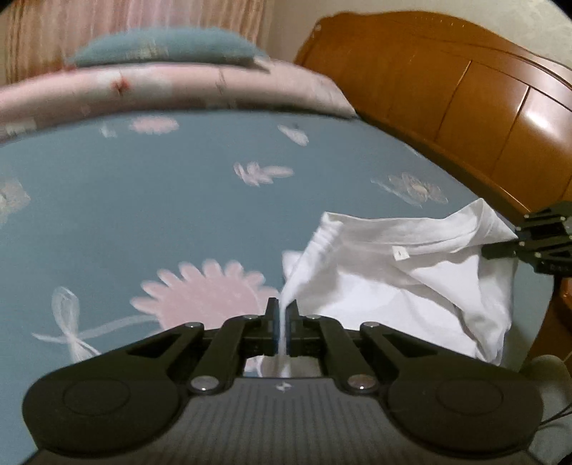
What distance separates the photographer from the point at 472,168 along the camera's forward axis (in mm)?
709

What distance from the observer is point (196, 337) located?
84mm

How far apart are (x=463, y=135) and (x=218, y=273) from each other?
3.013 feet

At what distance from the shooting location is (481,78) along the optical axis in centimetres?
61.1

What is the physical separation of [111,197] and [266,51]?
2.467 metres

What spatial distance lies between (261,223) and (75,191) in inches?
12.70

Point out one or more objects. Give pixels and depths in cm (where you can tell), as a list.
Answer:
- pink folded quilt (161, 93): 67.7 cm
- small white tag (400, 253)
- big pink flower (211, 297): 26.0 cm
- white cotton shirt (404, 283)
- blue pillow (168, 47): 64.9 cm
- brown wooden headboard (465, 97): 68.0 cm

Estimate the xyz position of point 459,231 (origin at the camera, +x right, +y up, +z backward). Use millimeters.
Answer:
(160, 9, -202)

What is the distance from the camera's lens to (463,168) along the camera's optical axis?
0.729m

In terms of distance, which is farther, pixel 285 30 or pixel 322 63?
pixel 285 30

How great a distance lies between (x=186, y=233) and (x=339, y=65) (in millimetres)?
1323

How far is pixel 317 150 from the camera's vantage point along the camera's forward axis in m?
0.645

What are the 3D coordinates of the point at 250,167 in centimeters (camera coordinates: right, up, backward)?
(-6.3, 14.3, -49.9)

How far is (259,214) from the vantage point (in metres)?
0.385

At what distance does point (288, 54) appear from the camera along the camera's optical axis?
6.067ft

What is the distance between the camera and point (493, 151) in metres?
0.631

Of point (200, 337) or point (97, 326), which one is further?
point (97, 326)

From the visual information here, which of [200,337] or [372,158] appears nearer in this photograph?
[200,337]
